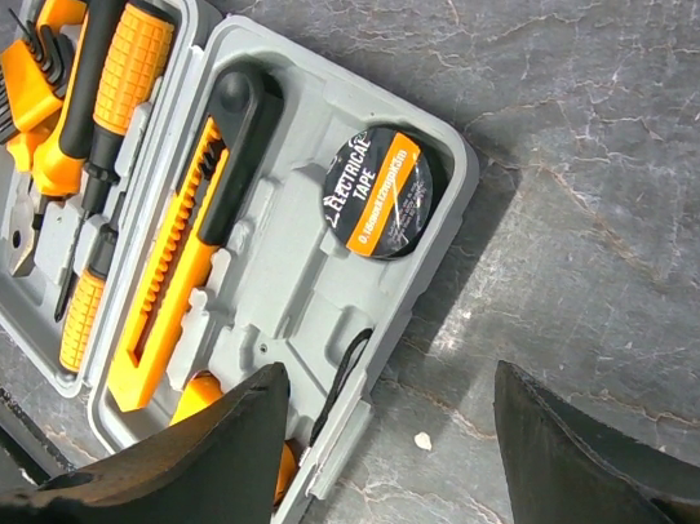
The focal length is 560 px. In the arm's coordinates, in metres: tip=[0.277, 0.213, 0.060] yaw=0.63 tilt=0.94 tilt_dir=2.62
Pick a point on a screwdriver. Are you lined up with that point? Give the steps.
Screwdriver: pixel (145, 31)
Spot straight below the gripper: (464, 353)
Error right in the image ~ -0.130 m
Error up in the image ~ 0.128 m
Image right, in the arm's axes = (cos(yaw), sin(yaw)) = (cos(0.63), sin(0.63)) = (0.808, 0.589)
Image up, in the arm's axes = (-sin(yaw), cos(yaw)) = (-0.589, 0.808)
Move = error right * image right + error up * image up = -0.130 * (0.808, 0.589) + 0.128 * (-0.589, 0.808) = (-0.180, 0.027) m
Target = tip + move = (0.277, 0.213) + (-0.180, 0.027) = (0.097, 0.240) m
Distance to move = sqrt((-0.180)**2 + 0.027**2) = 0.182 m
Lined up (within 0.02 m)? 0.182 >= 0.02, so no
